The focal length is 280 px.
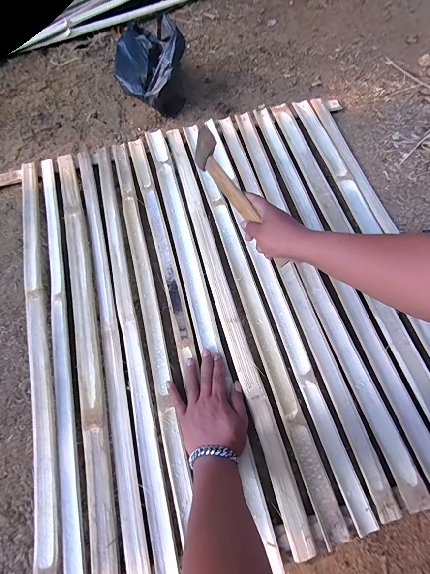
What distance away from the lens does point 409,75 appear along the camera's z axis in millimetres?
812

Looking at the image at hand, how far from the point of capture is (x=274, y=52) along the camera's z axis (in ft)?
2.84

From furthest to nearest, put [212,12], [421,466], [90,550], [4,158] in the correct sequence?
[212,12] > [4,158] > [421,466] > [90,550]

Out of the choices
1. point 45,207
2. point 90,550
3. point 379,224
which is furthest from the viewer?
point 45,207

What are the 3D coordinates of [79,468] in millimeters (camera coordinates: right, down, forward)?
(-211, 283, 438)

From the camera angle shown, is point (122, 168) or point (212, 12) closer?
point (122, 168)

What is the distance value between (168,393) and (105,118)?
763 millimetres

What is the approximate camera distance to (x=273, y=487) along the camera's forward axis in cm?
42.9

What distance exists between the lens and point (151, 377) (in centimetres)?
50.2

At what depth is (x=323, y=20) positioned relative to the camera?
2.991 feet

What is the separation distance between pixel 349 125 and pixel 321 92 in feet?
0.47

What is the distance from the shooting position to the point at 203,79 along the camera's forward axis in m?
0.81

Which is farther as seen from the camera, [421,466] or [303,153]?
[303,153]

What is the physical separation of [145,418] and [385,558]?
42.0 cm

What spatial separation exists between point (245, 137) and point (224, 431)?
67.3 cm

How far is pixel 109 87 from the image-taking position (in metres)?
0.83

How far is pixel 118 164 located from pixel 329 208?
1.703 feet

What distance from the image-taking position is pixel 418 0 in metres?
0.92

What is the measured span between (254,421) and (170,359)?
0.18 metres

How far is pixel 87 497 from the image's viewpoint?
1.374 feet

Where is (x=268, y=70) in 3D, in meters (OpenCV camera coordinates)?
(0.160, -0.648, 0.837)

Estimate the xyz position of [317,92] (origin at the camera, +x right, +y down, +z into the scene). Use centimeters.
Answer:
(29.4, -55.9, 80.6)

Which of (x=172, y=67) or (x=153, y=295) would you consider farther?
(x=172, y=67)
